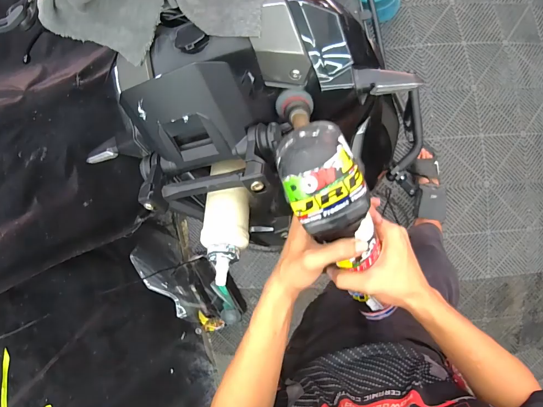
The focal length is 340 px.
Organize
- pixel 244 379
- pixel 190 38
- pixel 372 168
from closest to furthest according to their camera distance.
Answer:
1. pixel 244 379
2. pixel 190 38
3. pixel 372 168

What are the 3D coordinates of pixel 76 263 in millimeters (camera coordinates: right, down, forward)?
(-678, 196, 1026)

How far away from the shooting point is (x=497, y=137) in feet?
3.767

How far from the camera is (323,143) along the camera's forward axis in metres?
0.292

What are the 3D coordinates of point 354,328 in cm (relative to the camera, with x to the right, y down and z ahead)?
(14.3, 21.1, 53.8)

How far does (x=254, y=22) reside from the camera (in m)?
0.386

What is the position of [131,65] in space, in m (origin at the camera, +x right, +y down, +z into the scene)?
(-0.208, -0.210, 0.448)

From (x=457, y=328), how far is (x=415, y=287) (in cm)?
7.5

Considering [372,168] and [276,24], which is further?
[372,168]

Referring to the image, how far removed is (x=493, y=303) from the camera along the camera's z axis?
1.221 meters

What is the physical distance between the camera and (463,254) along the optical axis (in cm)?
125.5

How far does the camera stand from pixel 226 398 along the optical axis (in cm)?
36.3

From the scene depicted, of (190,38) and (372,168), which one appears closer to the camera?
(190,38)

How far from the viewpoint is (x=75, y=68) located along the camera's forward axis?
1.014 metres

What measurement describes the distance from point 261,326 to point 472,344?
0.836 ft

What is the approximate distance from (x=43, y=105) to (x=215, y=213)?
881mm

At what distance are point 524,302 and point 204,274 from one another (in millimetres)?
1507

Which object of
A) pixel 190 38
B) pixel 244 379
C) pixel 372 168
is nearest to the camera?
pixel 244 379

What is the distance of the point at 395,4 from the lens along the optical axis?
3.830 ft

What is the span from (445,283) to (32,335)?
116.2 cm

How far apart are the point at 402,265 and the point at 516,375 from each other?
215 mm

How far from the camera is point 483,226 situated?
48.22 inches
